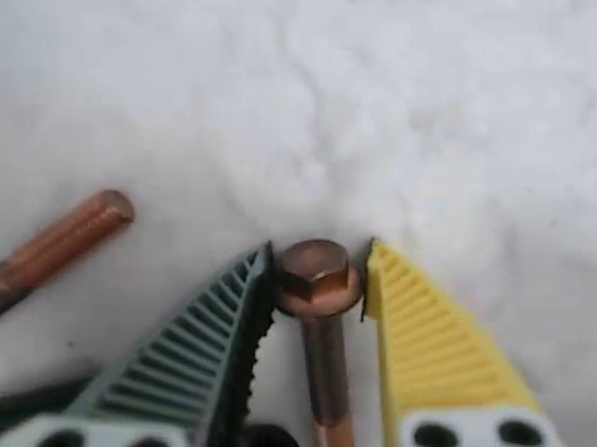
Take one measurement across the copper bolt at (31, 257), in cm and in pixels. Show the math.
True span ≈ 1.1 cm
Edge pixels: (23, 245), (47, 279)
Span in the image = √((47 - 23)² + (279 - 245)²) = 42 px
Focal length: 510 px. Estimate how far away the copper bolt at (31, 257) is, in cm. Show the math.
Depth = focal length · true span / span in the image = 510 · 1.1 / 42 = 13.4 cm
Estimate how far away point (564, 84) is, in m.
0.131
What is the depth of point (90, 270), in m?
0.145
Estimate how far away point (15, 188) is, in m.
0.139
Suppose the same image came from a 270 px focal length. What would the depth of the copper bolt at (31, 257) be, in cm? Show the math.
Depth = focal length · true span / span in the image = 270 · 1.1 / 42 = 7.1 cm
